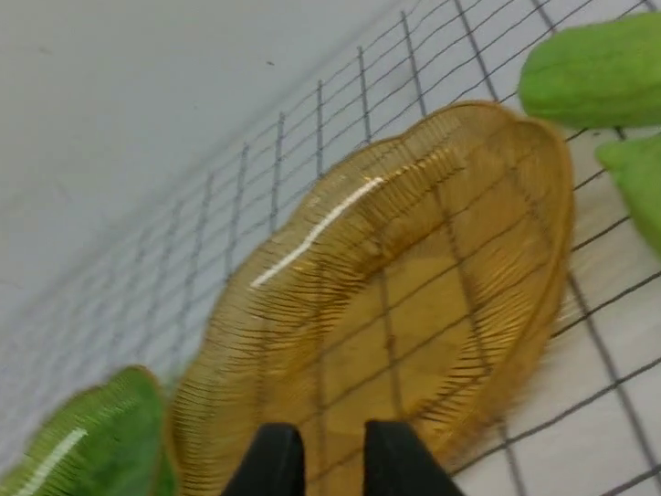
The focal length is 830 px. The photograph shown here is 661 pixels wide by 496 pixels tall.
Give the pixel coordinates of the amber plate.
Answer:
(551, 199)

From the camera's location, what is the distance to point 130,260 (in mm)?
812

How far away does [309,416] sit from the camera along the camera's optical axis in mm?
424

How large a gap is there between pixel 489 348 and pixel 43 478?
1.165 ft

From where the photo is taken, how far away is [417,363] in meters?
0.39

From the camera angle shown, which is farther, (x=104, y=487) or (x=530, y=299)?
(x=104, y=487)

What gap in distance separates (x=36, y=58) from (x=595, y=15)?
1.641 feet

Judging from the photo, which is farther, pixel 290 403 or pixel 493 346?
pixel 290 403

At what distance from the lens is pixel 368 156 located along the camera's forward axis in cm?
48.2

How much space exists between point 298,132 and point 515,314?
1.286ft

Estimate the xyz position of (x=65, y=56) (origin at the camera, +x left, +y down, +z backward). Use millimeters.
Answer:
(242, -175, -757)

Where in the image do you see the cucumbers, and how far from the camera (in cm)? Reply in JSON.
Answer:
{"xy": [643, 67], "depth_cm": 35.5}

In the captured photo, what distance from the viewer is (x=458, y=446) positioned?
297mm

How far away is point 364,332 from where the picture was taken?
17.20 inches

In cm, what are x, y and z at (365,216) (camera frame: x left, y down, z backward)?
(-2.0, -1.9, -48.1)

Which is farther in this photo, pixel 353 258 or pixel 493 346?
pixel 353 258

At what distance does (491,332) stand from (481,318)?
0.041 ft

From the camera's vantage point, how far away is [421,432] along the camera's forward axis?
0.35 m

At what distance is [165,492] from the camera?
42.3cm
